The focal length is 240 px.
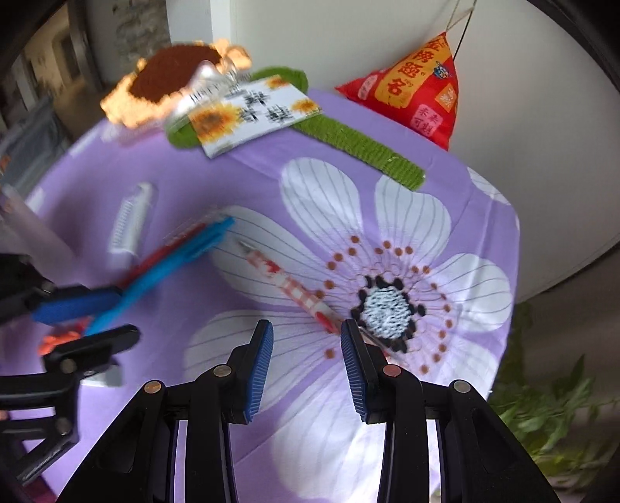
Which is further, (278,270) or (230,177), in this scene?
(230,177)

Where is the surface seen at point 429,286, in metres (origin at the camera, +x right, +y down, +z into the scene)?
(0.085, 0.016, 0.152)

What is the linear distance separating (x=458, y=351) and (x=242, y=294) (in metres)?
0.15

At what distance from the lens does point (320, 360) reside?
0.13 m

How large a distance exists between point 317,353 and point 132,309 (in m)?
0.13

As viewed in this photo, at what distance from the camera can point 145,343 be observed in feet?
0.40

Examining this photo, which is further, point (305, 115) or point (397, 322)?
point (305, 115)

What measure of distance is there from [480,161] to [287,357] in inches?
19.63

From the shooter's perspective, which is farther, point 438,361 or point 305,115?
point 305,115

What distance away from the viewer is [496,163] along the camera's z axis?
0.33m

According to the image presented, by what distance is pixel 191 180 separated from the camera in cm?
17.5

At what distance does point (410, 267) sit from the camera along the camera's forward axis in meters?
0.16

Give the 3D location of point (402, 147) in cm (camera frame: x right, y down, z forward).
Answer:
(9.7, -12.1, 21.2)

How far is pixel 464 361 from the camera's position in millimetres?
131

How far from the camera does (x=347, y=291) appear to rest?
0.15 metres

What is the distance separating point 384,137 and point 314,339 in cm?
20.7

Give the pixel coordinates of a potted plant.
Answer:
(550, 418)

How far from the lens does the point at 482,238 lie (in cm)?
17.6

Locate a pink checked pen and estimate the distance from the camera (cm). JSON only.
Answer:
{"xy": [287, 283], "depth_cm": 14.6}
